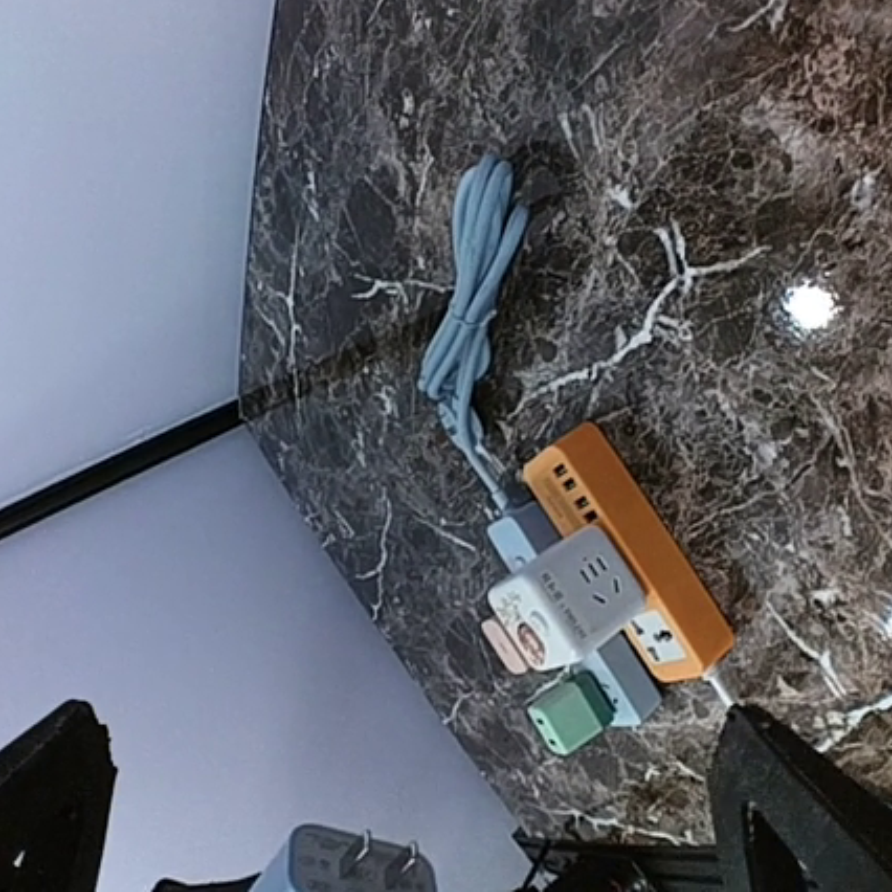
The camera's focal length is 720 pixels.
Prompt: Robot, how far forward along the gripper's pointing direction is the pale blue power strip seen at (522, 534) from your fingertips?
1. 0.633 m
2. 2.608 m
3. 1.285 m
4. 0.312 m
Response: 4.

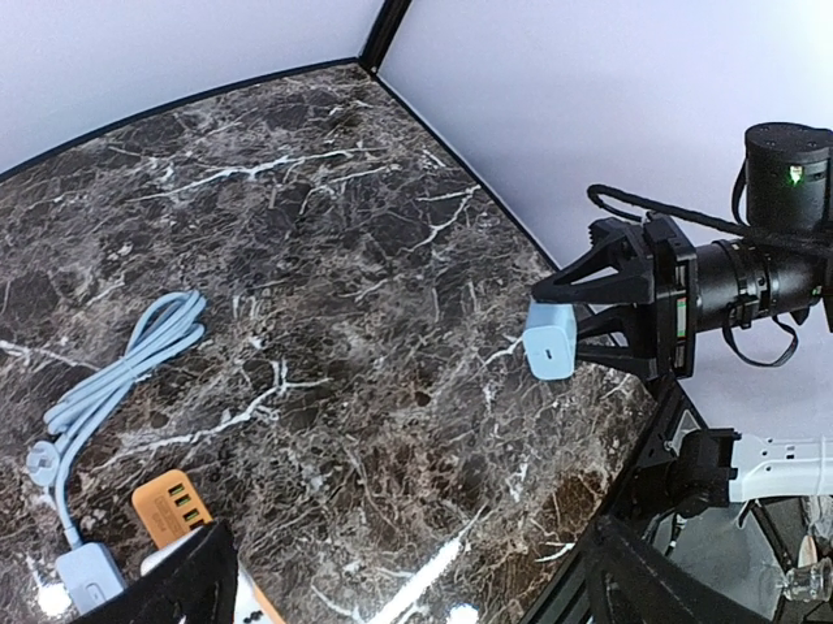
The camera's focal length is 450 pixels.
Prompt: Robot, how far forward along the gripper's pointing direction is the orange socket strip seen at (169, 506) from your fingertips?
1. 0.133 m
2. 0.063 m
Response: 1.

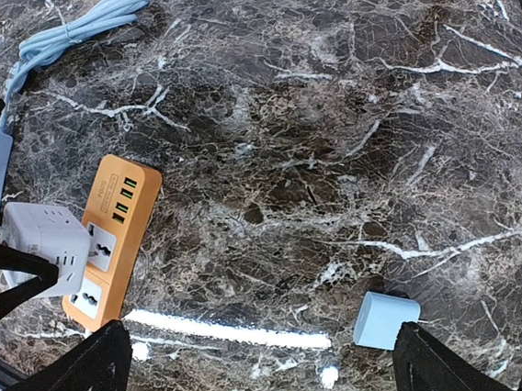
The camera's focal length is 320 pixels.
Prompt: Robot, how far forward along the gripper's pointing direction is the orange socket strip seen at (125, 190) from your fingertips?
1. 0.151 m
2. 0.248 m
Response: 1.

